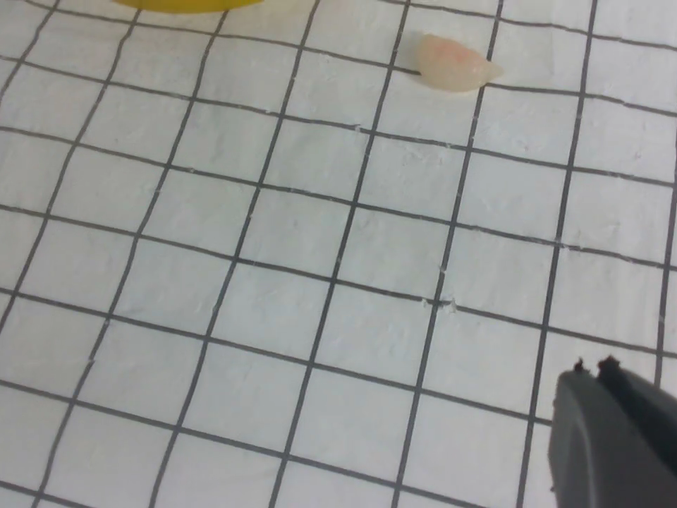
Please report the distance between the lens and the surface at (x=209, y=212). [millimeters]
314 mm
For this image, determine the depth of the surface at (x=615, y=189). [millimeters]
301 mm
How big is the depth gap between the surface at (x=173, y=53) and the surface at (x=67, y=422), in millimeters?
70 mm
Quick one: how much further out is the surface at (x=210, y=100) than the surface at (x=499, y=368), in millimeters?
63 mm
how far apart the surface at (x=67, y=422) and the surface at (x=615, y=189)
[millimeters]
270 mm
